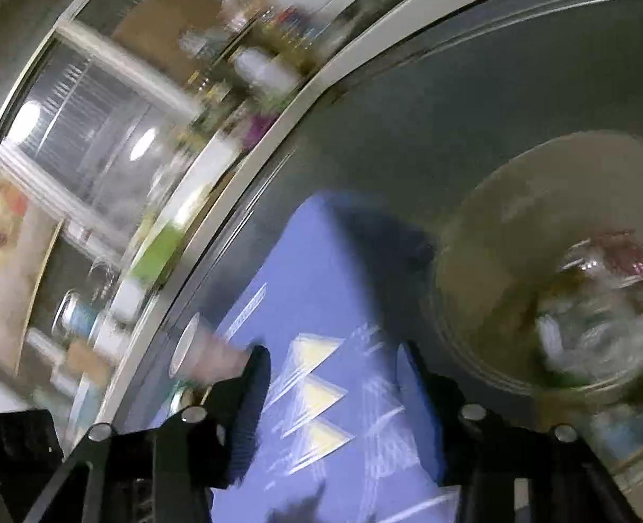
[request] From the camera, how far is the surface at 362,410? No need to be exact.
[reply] 19 cm.
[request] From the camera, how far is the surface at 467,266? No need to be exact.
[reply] 26 cm.
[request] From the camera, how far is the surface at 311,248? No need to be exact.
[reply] 39 cm.
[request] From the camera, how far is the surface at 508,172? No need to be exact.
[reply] 25 cm.
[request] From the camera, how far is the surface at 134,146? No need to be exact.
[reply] 125 cm.
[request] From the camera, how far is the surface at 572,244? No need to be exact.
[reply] 25 cm.
